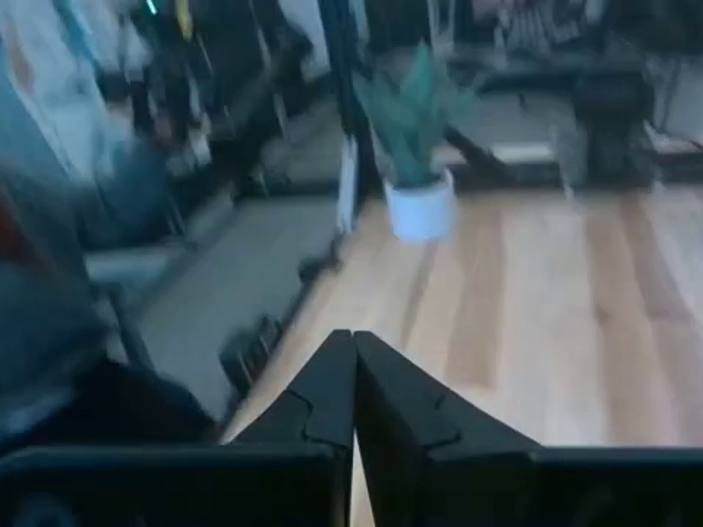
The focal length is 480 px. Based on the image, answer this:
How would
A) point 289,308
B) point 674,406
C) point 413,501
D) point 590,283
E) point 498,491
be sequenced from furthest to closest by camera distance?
point 289,308 > point 590,283 > point 674,406 > point 413,501 > point 498,491

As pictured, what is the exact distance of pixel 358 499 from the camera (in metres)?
0.364

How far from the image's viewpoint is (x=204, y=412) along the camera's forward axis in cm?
46.2

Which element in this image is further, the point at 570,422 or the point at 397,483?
the point at 570,422

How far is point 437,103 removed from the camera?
63.1 centimetres

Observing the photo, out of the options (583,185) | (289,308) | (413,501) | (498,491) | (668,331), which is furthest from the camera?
(583,185)

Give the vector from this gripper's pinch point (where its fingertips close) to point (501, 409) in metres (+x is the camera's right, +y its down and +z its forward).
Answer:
(0.126, 0.105, 0.307)

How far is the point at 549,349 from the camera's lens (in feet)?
1.520

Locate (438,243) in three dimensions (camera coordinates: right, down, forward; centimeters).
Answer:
(11.3, -2.6, 64.1)

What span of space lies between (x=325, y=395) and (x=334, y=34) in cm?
68.2

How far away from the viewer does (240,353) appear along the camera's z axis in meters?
0.487

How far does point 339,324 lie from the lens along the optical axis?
0.542m

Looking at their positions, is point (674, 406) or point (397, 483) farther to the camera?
point (674, 406)

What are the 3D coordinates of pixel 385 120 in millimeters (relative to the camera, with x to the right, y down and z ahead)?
(45, -192, 650)

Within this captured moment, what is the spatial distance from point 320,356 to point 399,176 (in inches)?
24.10

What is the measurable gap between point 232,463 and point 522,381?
44.3 centimetres

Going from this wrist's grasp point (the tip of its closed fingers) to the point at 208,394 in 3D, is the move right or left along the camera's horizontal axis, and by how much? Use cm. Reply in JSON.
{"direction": "left", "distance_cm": 14.9}

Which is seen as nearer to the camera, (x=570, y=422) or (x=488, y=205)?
(x=570, y=422)

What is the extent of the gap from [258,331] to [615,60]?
57.5 centimetres

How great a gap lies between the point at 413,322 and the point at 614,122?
41.2 centimetres

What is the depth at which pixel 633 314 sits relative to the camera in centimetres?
48.2

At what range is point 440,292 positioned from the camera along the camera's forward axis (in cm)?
56.0

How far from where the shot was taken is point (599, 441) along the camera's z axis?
14.96 inches

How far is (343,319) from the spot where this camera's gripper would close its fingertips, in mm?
439

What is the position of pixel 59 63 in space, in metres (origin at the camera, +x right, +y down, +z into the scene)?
(-0.866, -0.594, 1.332)

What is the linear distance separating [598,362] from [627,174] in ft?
1.206

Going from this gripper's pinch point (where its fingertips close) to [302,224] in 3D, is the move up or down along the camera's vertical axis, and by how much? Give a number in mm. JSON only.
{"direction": "up", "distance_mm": 81}
